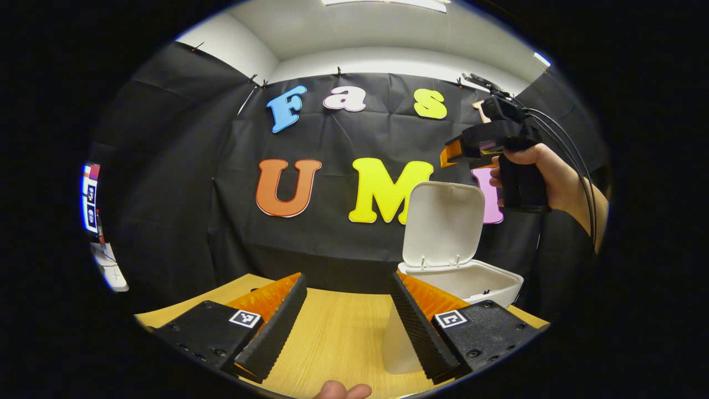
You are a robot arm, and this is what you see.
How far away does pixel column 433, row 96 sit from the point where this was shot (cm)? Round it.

It's about 69 cm away.

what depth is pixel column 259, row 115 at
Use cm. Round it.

Depth: 74 cm.

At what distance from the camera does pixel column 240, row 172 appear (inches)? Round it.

Looks like 26 in.

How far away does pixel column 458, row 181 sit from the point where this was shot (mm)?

Looks like 677 mm.

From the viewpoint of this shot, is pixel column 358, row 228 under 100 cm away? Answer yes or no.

yes

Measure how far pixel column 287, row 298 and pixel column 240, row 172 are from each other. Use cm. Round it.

I'd say 77 cm.

